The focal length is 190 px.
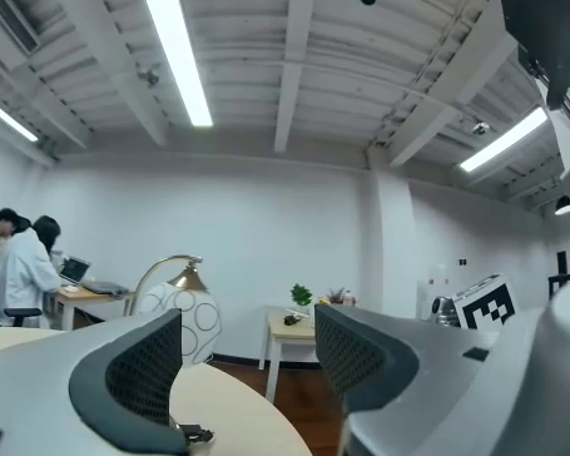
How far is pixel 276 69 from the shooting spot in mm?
1546

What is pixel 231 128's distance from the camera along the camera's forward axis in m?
2.405

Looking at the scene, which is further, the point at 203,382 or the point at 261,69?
the point at 261,69

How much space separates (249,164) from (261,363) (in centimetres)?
253.3

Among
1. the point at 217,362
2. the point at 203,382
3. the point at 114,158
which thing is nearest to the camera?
the point at 203,382

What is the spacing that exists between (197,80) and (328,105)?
158.3 centimetres

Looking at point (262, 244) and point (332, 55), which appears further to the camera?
point (262, 244)

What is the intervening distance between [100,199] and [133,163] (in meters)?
0.774

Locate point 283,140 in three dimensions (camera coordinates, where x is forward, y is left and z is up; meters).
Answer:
(2.252, -0.006, 1.097)

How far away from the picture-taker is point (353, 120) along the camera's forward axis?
2266mm

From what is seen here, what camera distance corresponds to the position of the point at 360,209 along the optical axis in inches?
103.98

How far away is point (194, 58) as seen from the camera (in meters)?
0.881

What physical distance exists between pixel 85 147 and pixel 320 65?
3792 millimetres

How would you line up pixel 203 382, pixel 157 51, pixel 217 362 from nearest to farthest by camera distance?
1. pixel 203 382
2. pixel 157 51
3. pixel 217 362

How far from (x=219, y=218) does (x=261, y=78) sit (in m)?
1.714

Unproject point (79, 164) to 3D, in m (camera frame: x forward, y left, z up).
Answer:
(2.048, 3.581, 1.078)

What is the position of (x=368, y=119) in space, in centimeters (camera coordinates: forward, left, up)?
(222.5, -114.9, 139.3)

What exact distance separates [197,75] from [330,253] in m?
2.330

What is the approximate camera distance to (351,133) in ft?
8.224

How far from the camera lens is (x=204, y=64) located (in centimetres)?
139.9

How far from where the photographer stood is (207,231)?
2.232 m

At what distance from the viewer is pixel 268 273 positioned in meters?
2.262

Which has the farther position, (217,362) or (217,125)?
(217,125)
